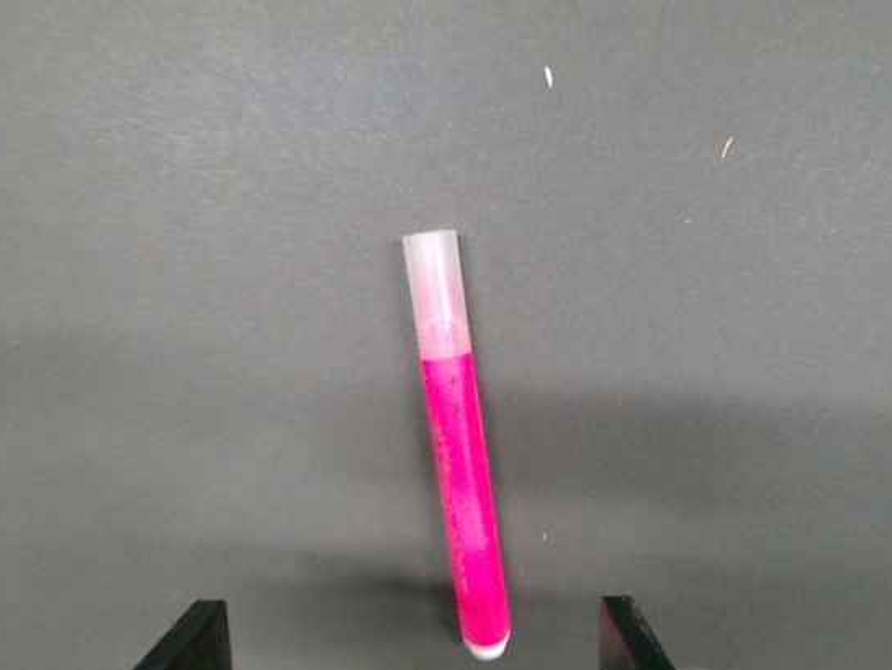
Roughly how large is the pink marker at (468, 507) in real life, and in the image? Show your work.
Real size ≈ 13.3 cm
Edge pixels: (428, 233), (491, 659)
Size in the image = sqrt((491 - 428)^2 + (659 - 233)^2) = 431 px
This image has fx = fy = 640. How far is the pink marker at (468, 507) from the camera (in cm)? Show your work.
Distance from the camera = focal length * real size / size in the image = 640 * 13.3 / 431 = 19.7 cm
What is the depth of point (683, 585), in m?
0.21
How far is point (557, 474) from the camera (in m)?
0.20
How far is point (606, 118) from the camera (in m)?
0.18
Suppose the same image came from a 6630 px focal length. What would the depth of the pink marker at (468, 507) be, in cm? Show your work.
Distance from the camera = focal length * real size / size in the image = 6630 * 13.3 / 431 = 204.6 cm
